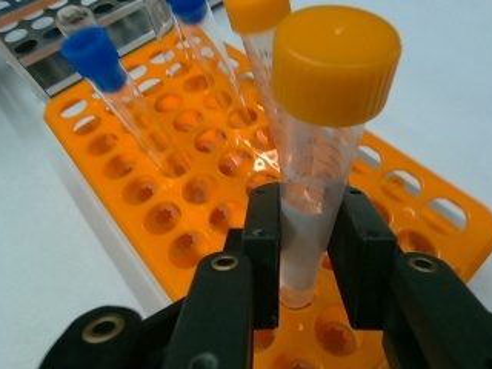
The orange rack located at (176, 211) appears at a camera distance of sixteen centimetres.
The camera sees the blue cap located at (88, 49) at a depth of eleven centimetres.
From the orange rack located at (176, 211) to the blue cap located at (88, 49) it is eight centimetres.
